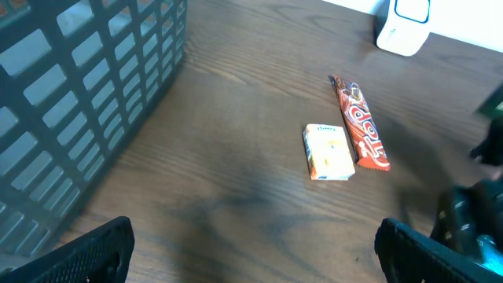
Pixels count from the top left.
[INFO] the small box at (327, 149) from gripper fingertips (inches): 10.2
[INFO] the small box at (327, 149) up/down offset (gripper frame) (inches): down: 3.3
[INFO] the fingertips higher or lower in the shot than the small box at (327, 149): lower
